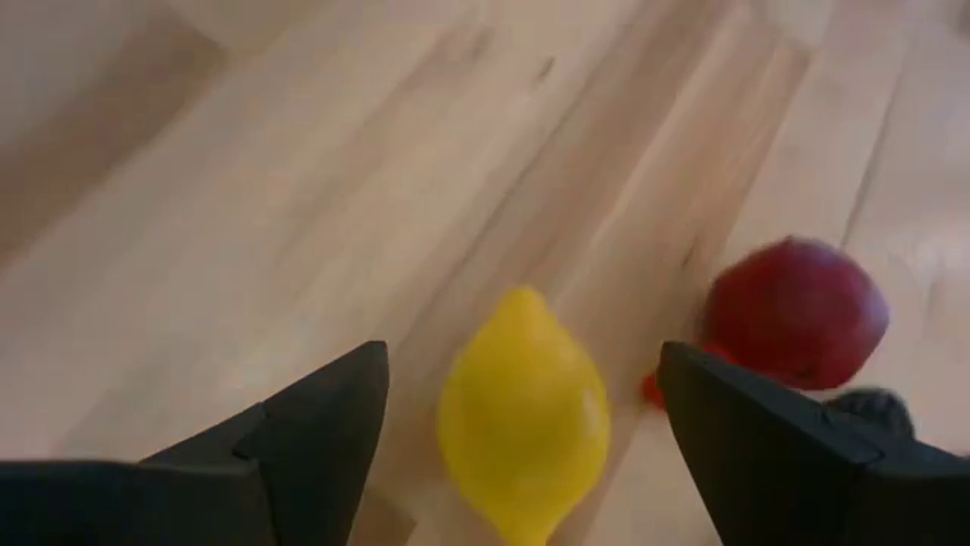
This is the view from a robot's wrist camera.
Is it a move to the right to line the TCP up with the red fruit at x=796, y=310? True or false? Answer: true
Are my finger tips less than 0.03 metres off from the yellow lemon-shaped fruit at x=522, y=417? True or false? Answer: true
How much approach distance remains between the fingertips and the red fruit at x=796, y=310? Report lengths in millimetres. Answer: Depth-wise, along the approach, the red fruit at x=796, y=310 lies in front of the fingers by 29 millimetres.
